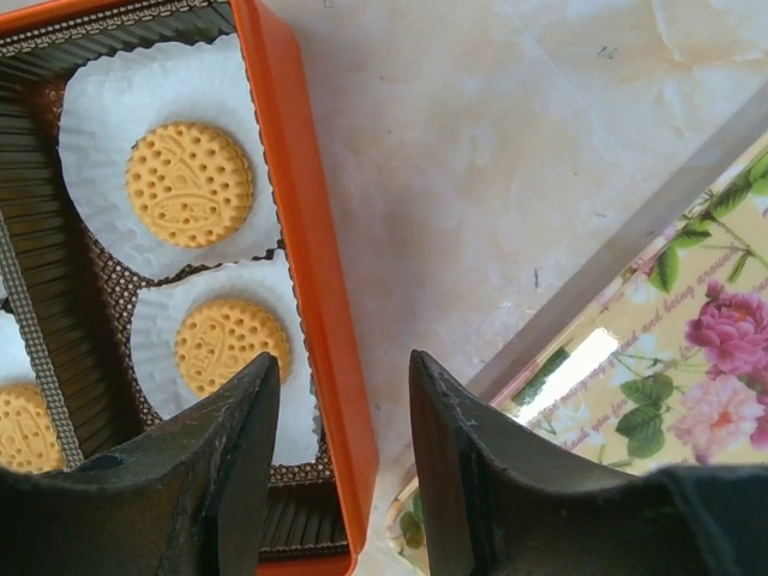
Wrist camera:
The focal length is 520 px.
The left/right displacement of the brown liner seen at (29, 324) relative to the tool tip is 11.6 centimeters to the left.
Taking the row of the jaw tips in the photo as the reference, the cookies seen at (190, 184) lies above it.
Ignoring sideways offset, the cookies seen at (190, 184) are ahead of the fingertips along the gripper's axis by 7.7 centimeters.
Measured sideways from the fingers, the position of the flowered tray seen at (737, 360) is 14.9 centimeters to the right.
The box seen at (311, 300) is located 2.4 centimeters from the end effector's fingertips.
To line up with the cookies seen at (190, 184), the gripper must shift left.
